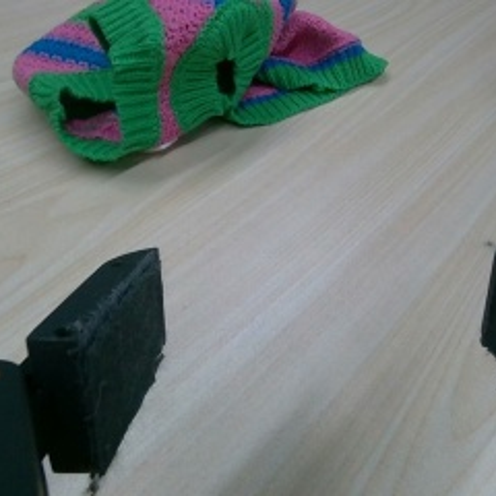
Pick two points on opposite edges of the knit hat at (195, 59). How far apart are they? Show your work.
Real size: about 17.4 cm
Edge pixels: (32, 98), (335, 27)
Size in pixels = sqrt((335 - 32)^2 + (98 - 27)^2) = 311 px
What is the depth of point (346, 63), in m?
0.28
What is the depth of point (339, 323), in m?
0.17
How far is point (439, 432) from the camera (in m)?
0.15
